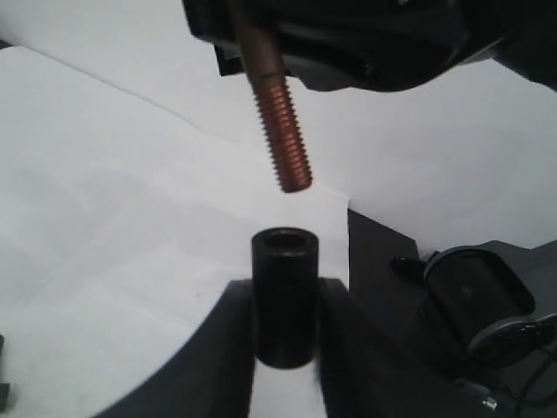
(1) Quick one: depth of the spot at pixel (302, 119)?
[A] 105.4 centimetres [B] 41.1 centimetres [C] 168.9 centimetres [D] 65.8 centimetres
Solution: D
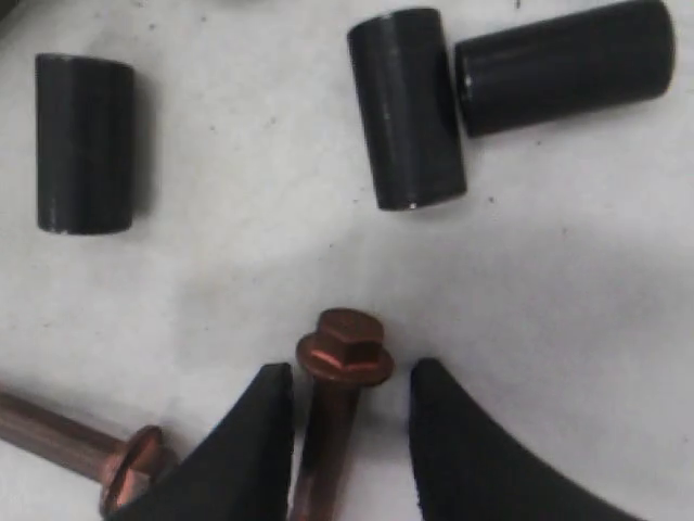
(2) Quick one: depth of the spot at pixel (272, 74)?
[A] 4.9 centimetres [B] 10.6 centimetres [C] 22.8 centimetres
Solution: B
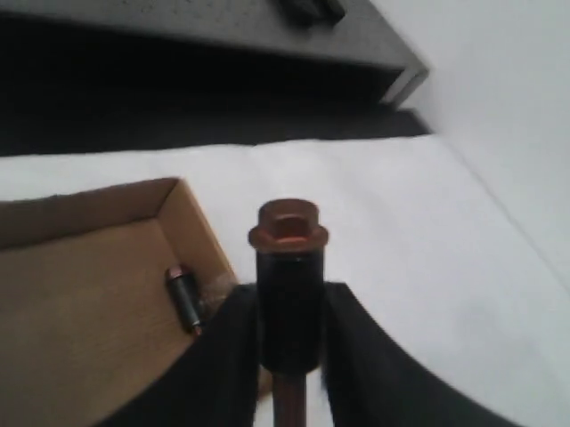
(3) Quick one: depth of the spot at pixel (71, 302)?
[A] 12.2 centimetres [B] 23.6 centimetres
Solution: B
